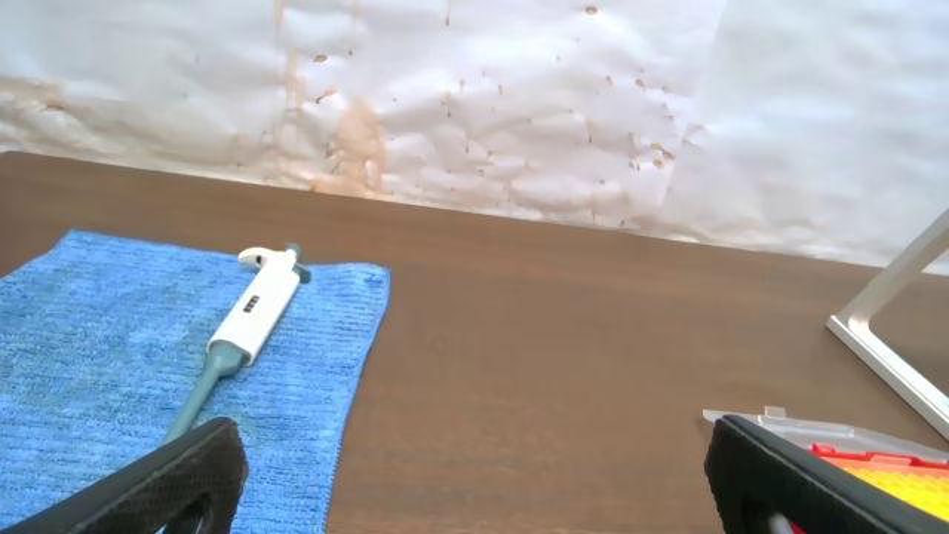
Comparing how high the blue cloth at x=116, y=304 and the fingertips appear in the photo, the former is higher.
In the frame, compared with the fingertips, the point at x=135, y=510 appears lower.
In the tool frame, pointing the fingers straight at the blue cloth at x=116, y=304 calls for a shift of 11.0 inches to the left and 4.4 inches down.
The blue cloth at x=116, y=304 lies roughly 14.8 inches from the fingertips.
